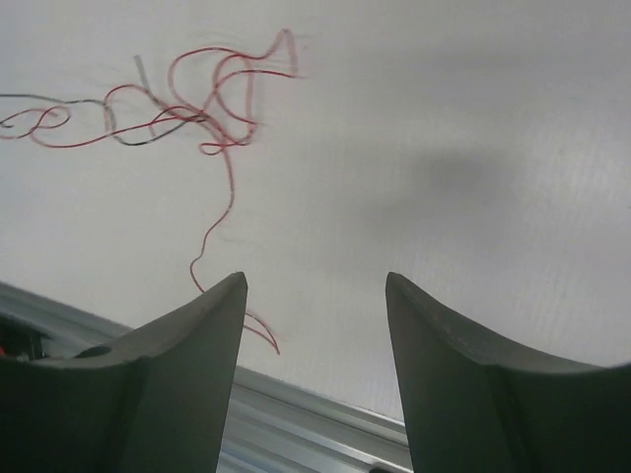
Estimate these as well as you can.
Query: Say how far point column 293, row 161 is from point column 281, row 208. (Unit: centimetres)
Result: 3.7
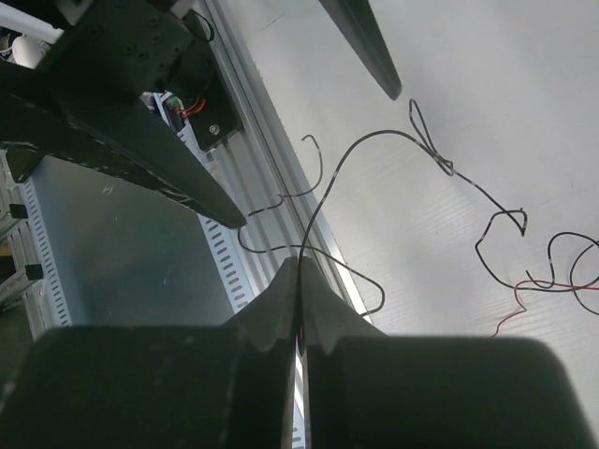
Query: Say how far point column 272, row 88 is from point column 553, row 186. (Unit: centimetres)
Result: 32.6
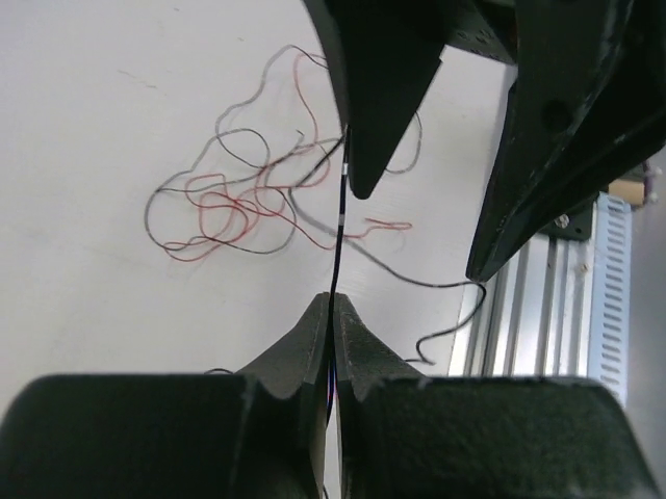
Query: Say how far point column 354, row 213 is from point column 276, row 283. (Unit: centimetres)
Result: 11.1
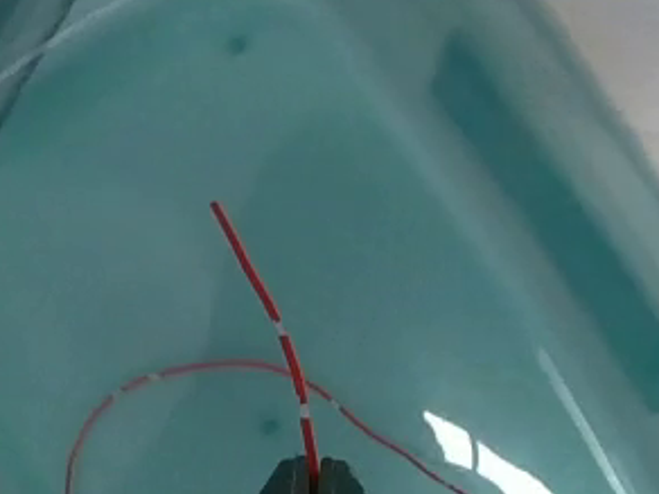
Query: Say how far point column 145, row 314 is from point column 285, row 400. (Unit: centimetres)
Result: 5.8
